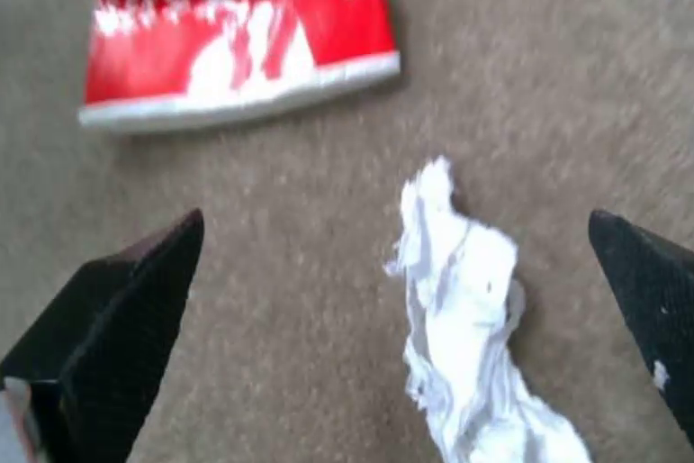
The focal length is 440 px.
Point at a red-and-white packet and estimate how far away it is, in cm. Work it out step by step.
Location: (240, 6)
Endpoints: (94, 13), (387, 13)
Size in the image = 387 − 94 = 293 px
Physical size ≈ 16.1 cm
Depth = focal length × physical size / size in the image = 440 × 16.1 / 293 = 24.2 cm
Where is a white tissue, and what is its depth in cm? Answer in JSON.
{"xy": [510, 450], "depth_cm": 17.7}
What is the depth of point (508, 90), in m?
0.237
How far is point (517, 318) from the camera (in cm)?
19.6
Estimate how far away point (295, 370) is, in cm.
20.0
